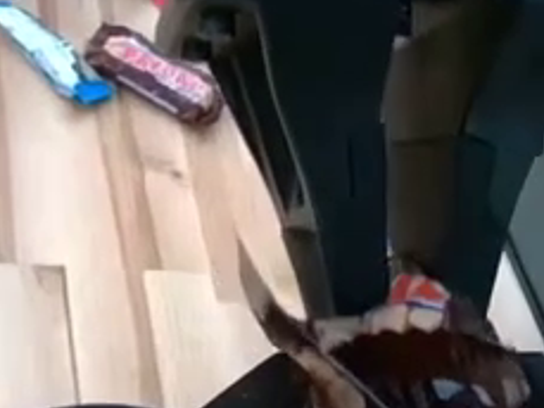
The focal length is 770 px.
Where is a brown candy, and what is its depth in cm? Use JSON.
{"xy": [169, 79], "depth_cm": 51.8}
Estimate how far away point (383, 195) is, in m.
0.12
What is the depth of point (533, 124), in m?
0.12
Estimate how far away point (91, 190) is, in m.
0.46
